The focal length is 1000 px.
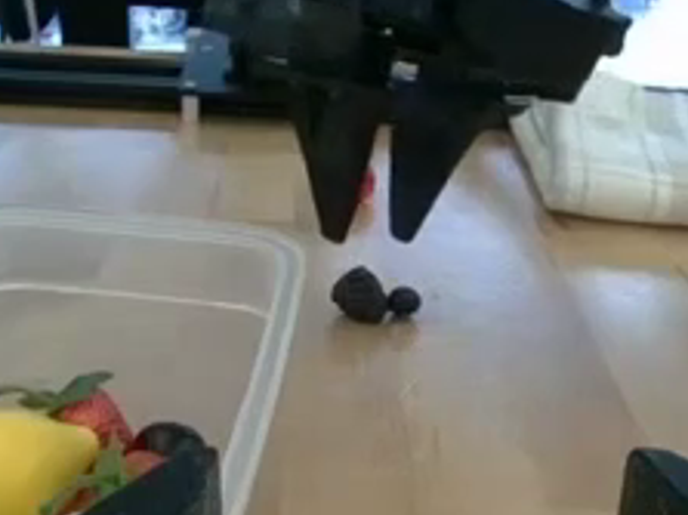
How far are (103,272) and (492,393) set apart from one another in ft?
0.535

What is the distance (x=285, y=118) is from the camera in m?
0.728

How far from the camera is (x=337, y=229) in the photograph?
426mm

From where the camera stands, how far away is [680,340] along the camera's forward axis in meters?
0.461

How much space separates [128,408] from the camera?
37.8 centimetres

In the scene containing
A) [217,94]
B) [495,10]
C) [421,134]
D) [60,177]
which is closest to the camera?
[495,10]

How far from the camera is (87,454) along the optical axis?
0.298 metres

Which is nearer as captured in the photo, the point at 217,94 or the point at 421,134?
the point at 421,134

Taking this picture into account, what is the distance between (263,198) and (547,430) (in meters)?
0.252

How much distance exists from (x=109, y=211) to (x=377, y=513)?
281 mm

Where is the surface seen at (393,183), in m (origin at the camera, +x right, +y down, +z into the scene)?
(0.022, -0.033, 0.454)

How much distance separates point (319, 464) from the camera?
1.167ft

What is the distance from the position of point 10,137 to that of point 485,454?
416mm

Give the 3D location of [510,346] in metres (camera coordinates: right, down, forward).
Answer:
(0.074, 0.040, 0.444)

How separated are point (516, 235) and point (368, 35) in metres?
0.216

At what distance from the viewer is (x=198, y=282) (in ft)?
1.180

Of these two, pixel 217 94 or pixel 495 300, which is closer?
pixel 495 300

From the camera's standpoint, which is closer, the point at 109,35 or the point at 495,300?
the point at 495,300

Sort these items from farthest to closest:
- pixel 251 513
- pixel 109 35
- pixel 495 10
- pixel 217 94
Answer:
1. pixel 109 35
2. pixel 217 94
3. pixel 495 10
4. pixel 251 513

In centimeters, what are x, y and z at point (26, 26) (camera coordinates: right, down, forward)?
(-31.1, -22.5, 98.7)

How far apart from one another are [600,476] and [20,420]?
0.670 ft

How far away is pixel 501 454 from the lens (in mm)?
370

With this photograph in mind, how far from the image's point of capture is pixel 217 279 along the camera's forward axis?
358 mm
